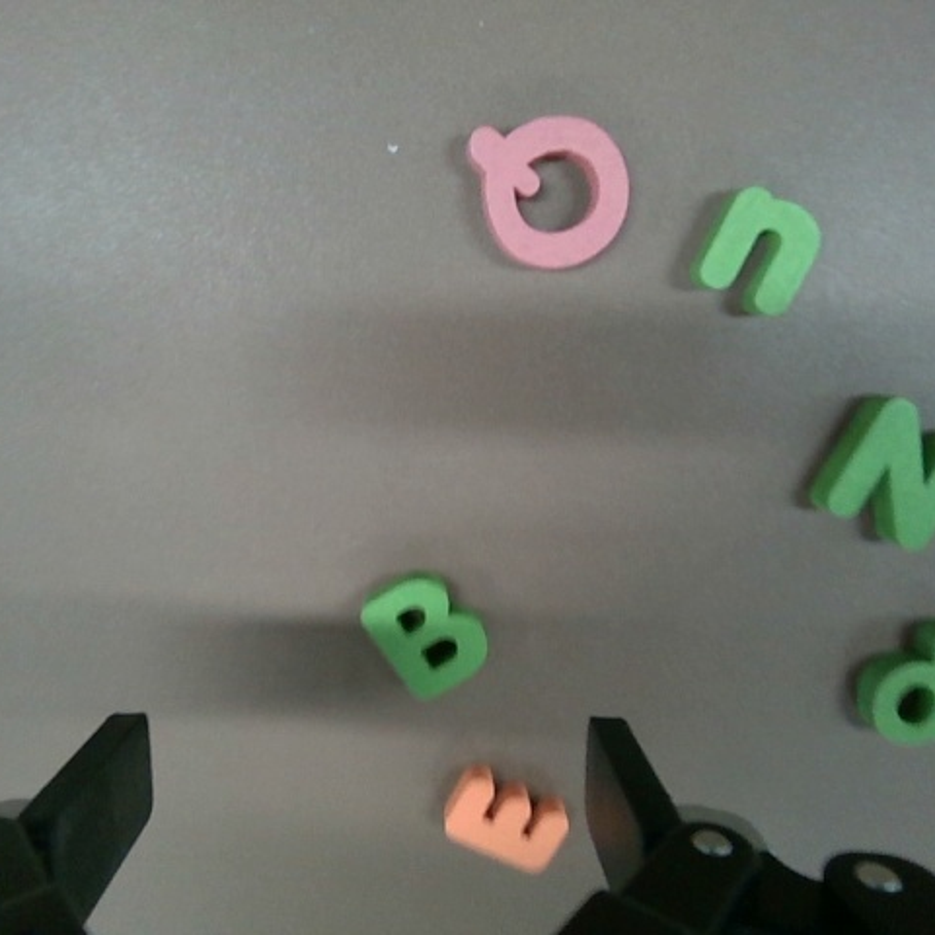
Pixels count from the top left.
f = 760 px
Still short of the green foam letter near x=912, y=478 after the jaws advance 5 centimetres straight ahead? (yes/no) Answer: No.
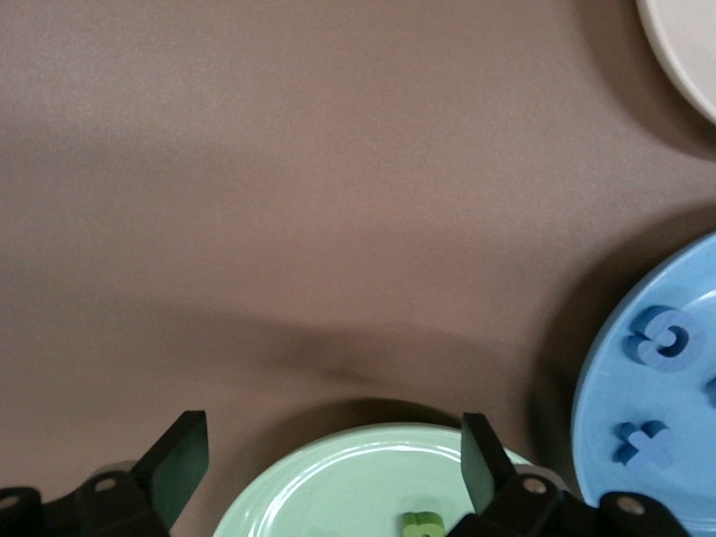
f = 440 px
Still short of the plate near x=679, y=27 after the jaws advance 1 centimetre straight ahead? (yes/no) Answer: Yes.
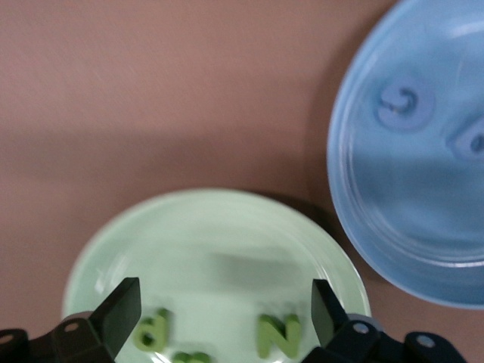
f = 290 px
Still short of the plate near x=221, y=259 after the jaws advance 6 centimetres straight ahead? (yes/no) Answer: No.
